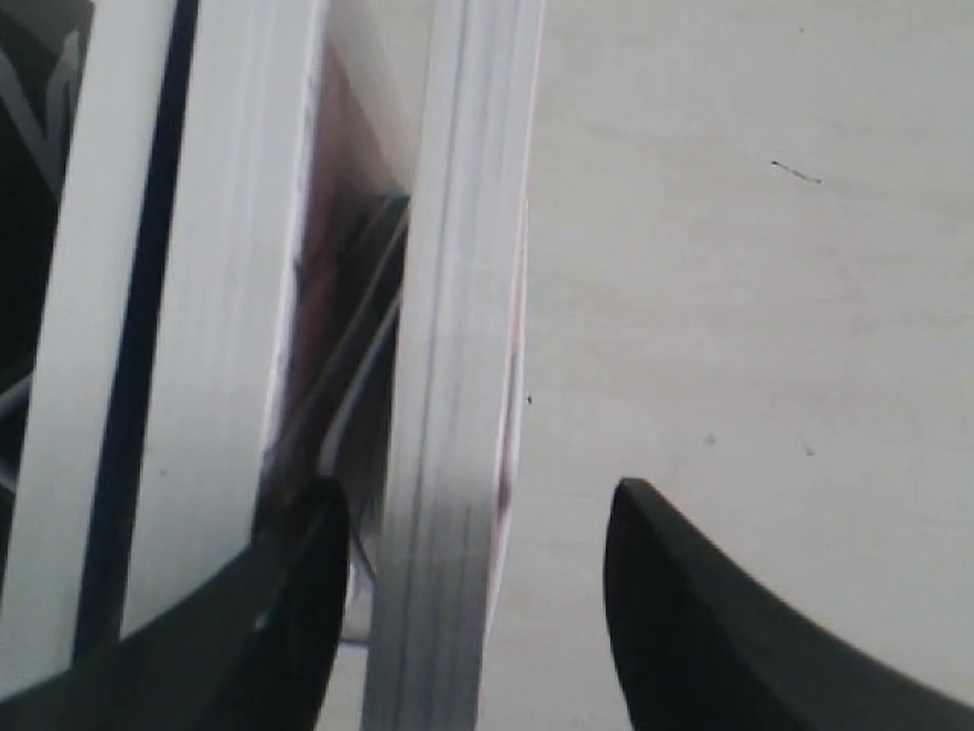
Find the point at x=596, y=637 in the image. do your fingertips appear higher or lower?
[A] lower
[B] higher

B

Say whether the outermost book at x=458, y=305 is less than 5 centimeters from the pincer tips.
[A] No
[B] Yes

B

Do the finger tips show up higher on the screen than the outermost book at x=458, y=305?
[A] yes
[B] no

B

